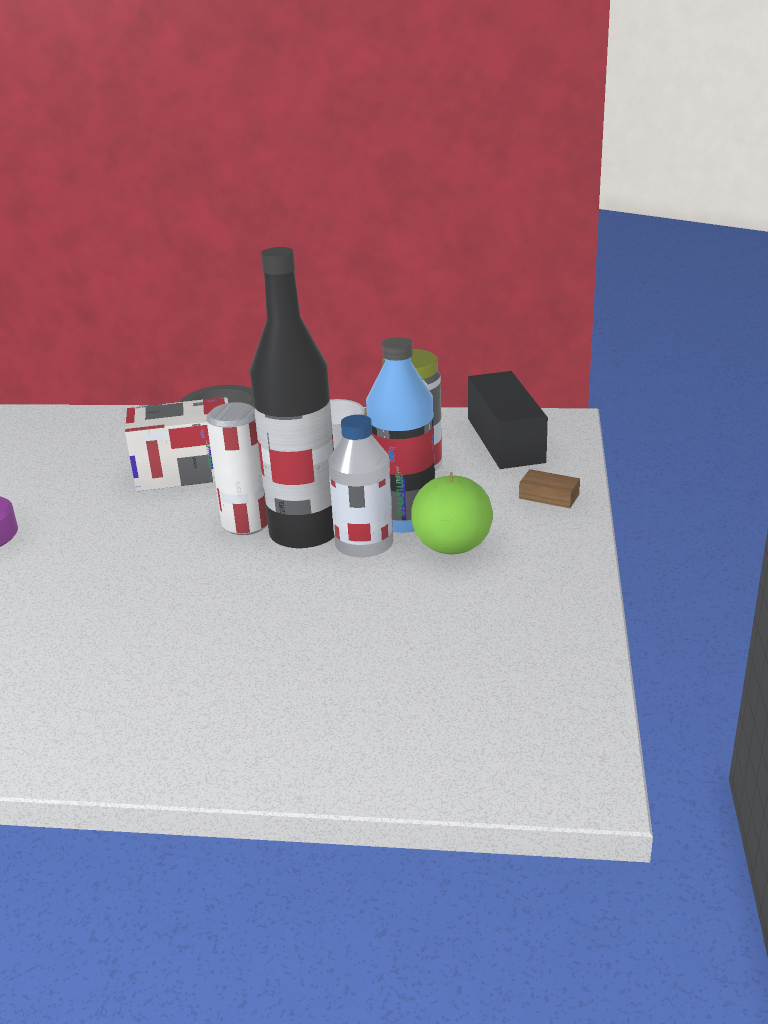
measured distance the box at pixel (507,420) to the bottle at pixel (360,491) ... 0.24 metres
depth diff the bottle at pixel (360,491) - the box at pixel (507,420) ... -0.16 metres
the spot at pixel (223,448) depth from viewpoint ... 1.09 metres
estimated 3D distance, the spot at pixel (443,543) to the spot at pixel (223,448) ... 0.24 metres
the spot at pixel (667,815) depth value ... 1.62 metres
